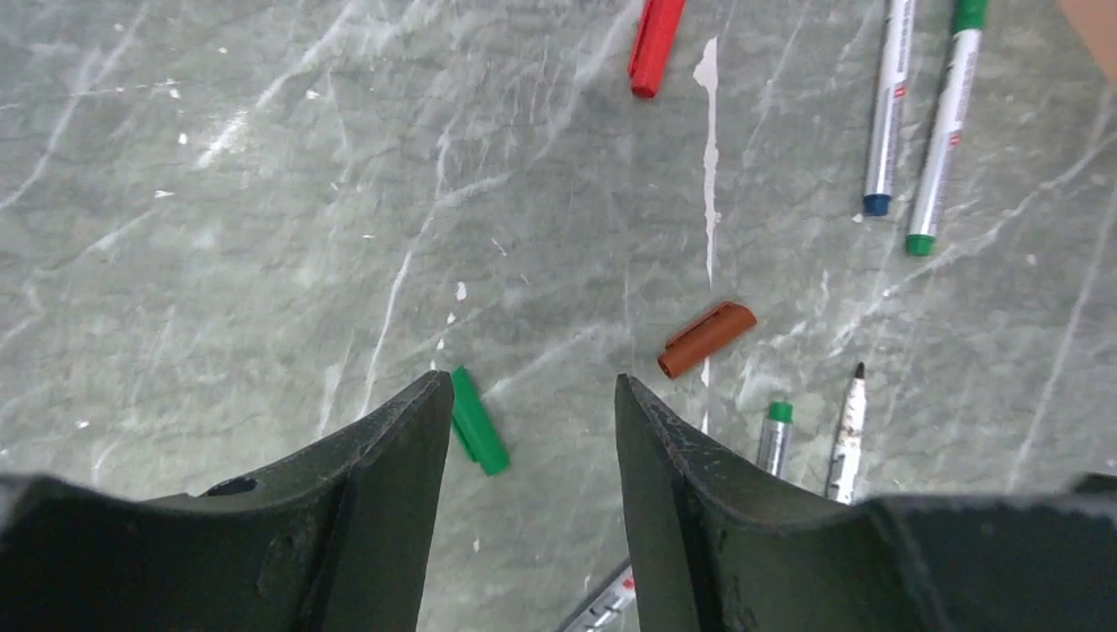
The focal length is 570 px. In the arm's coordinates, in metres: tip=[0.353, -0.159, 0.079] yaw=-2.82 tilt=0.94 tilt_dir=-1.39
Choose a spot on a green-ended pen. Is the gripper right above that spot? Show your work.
Green-ended pen: pixel (777, 435)
Going straight down, the gripper lands at: (506, 371)
Offset right in the picture ≈ 0.112 m
Offset up in the picture ≈ -0.026 m
Picture right, in the arm's axes = (cos(yaw), sin(yaw)) = (cos(-2.82), sin(-2.82)) = (-0.949, -0.316)
Picture up, in the arm's axes = (-sin(yaw), cos(yaw)) = (0.316, -0.949)
Move = offset right * picture right + offset up * picture up = 0.112 * (-0.949, -0.316) + (-0.026) * (0.316, -0.949) = (-0.115, -0.011) m
Target = tip + move = (0.353, -0.159) + (-0.115, -0.011) = (0.238, -0.170) m
Length of the move = sqrt((-0.115)^2 + (-0.011)^2) = 0.116 m
Lined up (within 0.02 m)? 0.116 >= 0.02, so no
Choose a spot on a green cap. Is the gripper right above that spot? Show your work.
Green cap: pixel (477, 424)
Going straight down, the gripper lands at: (506, 371)
Offset right in the picture ≈ -0.011 m
Offset up in the picture ≈ -0.020 m
Picture right, in the arm's axes = (cos(yaw), sin(yaw)) = (cos(-2.82), sin(-2.82)) = (-0.949, -0.316)
Picture up, in the arm's axes = (-sin(yaw), cos(yaw)) = (0.316, -0.949)
Move = offset right * picture right + offset up * picture up = -0.011 * (-0.949, -0.316) + (-0.020) * (0.316, -0.949) = (0.004, 0.022) m
Target = tip + move = (0.353, -0.159) + (0.004, 0.022) = (0.357, -0.137) m
Length of the move = sqrt(0.004^2 + 0.022^2) = 0.022 m
Lined up (within 0.02 m)? 0.022 >= 0.02, so no
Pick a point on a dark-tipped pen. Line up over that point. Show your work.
Dark-tipped pen: pixel (847, 441)
Going straight down, the gripper lands at: (506, 371)
Offset right in the picture ≈ 0.144 m
Offset up in the picture ≈ -0.029 m
Picture right, in the arm's axes = (cos(yaw), sin(yaw)) = (cos(-2.82), sin(-2.82)) = (-0.949, -0.316)
Picture up, in the arm's axes = (-sin(yaw), cos(yaw)) = (0.316, -0.949)
Move = offset right * picture right + offset up * picture up = 0.144 * (-0.949, -0.316) + (-0.029) * (0.316, -0.949) = (-0.146, -0.018) m
Target = tip + move = (0.353, -0.159) + (-0.146, -0.018) = (0.207, -0.177) m
Length of the move = sqrt((-0.146)^2 + (-0.018)^2) = 0.147 m
Lined up before moving (within 0.02 m)? 0.147 >= 0.02, so no
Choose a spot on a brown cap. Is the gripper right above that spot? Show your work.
Brown cap: pixel (706, 339)
Going straight down, the gripper lands at: (506, 371)
Offset right in the picture ≈ 0.078 m
Offset up in the picture ≈ 0.014 m
Picture right, in the arm's axes = (cos(yaw), sin(yaw)) = (cos(-2.82), sin(-2.82)) = (-0.949, -0.316)
Picture up, in the arm's axes = (-sin(yaw), cos(yaw)) = (0.316, -0.949)
Move = offset right * picture right + offset up * picture up = 0.078 * (-0.949, -0.316) + 0.014 * (0.316, -0.949) = (-0.070, -0.038) m
Target = tip + move = (0.353, -0.159) + (-0.070, -0.038) = (0.283, -0.197) m
Length of the move = sqrt((-0.070)^2 + (-0.038)^2) = 0.080 m
Lined up (within 0.02 m)? 0.080 >= 0.02, so no
